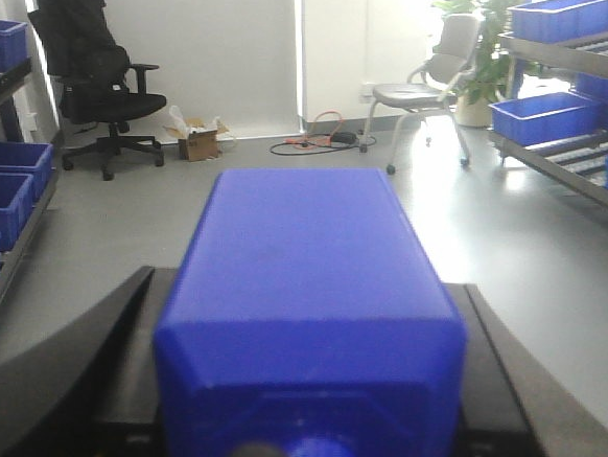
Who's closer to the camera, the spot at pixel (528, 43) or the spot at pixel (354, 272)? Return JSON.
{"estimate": "spot at pixel (354, 272)"}
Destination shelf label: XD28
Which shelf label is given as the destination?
XD28
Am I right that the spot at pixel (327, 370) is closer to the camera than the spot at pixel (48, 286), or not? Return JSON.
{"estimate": true}
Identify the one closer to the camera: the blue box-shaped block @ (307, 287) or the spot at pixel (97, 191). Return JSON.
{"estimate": "blue box-shaped block @ (307, 287)"}
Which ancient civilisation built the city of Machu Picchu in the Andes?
Machu Picchu was built by the Inca.
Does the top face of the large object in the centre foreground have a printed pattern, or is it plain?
It is plain, with a solid blue surface and no printed pattern.
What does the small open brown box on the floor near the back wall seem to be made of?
It seems to be made of cardboard.
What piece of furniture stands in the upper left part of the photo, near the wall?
A black office chair
